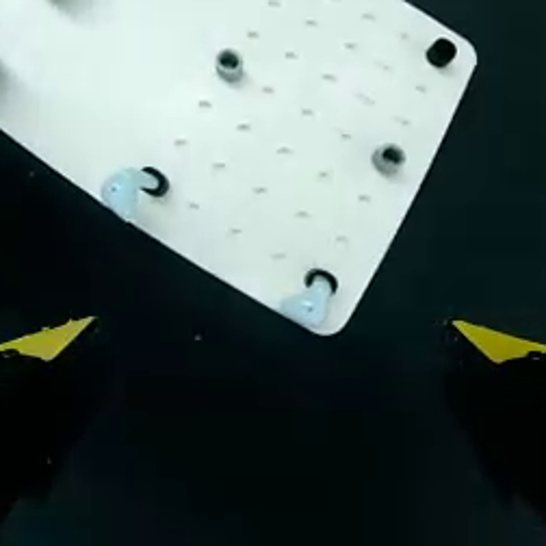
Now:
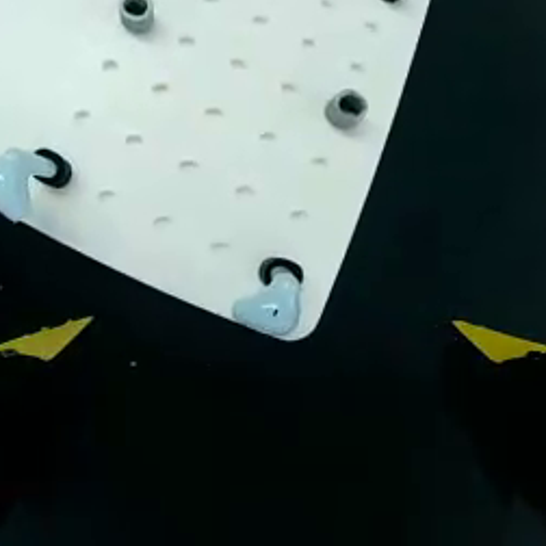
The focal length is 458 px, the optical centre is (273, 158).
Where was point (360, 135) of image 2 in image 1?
[398, 180]
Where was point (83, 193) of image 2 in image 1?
[176, 204]
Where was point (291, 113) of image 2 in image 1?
[345, 157]
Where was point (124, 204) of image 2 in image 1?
[207, 216]
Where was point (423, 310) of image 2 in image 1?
[434, 328]
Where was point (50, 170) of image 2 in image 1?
[153, 183]
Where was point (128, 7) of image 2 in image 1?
[223, 61]
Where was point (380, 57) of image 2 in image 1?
[424, 115]
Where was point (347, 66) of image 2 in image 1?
[396, 121]
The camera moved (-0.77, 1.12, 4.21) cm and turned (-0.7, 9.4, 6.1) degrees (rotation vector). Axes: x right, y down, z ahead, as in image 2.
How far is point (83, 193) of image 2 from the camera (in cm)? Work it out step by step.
In image 1: (176, 204)
Lens distortion: too large to triangulate
Estimated depth: about 13.9 cm
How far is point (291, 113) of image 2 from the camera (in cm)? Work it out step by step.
In image 1: (345, 157)
Lens distortion: small
With the camera's turn undone = (345, 157) rotated by (0.7, -9.4, -6.1) degrees = (269, 148)
Shift in y = 148 - 113 = 35 px
Pixels from centre = 148 - 158 = -10 px
Depth = (focal length * move down - pixels from centre * move ahead) / shift = (458 * 1.12 - (-10) * 4.21) / 35 = (512.96 - (-42.1)) / 35 = 555.06 / 35 = 15.9 cm
